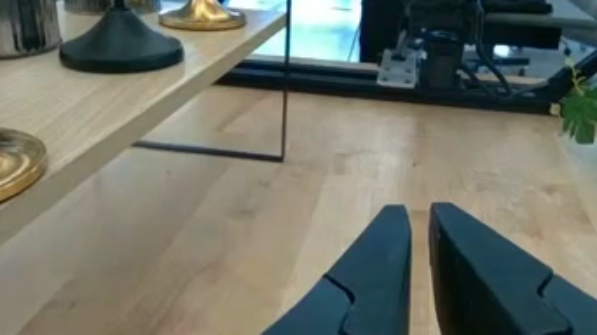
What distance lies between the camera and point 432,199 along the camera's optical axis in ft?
1.630

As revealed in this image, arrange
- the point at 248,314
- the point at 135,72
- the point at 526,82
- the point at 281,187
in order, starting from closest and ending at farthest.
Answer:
the point at 135,72 → the point at 248,314 → the point at 281,187 → the point at 526,82

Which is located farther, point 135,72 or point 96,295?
point 96,295

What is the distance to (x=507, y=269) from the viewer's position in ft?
0.244

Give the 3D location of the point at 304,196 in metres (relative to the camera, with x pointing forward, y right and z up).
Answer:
(0.502, 0.007, -0.024)

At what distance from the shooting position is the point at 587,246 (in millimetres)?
431

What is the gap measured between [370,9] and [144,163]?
0.649 metres

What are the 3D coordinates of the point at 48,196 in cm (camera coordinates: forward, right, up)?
(20.8, -8.7, -1.0)

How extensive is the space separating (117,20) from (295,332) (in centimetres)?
30.5

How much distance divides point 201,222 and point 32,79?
0.190 metres

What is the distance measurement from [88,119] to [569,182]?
1.485 ft

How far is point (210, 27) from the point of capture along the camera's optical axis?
424mm

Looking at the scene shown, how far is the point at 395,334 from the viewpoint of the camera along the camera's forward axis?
6.2 centimetres

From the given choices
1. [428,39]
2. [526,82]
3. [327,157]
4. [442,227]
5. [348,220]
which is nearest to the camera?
[442,227]

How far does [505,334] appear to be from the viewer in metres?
0.065

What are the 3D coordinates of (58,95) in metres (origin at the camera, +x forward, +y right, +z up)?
(0.285, -0.115, 0.036)

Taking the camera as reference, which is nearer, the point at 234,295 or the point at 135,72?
the point at 135,72

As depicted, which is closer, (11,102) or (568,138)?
(11,102)

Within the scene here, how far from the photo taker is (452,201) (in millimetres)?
497

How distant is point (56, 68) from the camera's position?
1.060ft

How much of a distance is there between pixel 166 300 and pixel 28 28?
0.605 feet

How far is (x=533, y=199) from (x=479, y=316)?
18.30 inches

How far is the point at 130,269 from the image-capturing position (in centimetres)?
40.7
